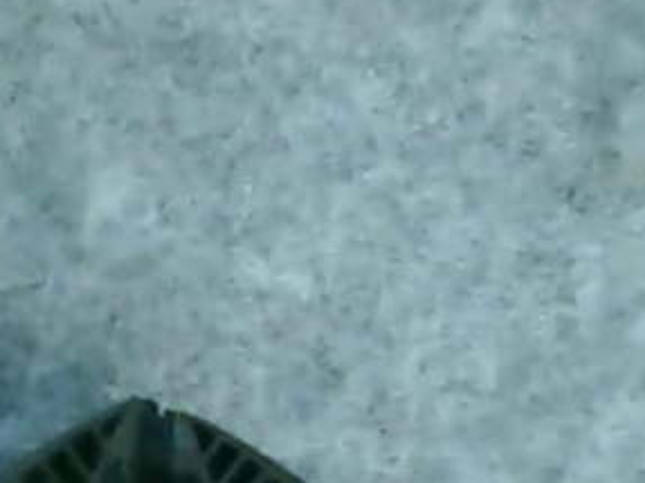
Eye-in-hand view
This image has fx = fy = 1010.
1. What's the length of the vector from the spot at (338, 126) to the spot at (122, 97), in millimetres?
36 mm
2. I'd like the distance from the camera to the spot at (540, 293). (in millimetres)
160 mm
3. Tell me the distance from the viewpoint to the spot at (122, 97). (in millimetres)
164 mm
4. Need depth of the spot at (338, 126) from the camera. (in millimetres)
165 mm
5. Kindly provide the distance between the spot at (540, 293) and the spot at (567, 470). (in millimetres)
27 mm
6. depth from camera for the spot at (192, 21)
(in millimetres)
169 mm
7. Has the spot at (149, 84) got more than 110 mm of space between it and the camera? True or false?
true
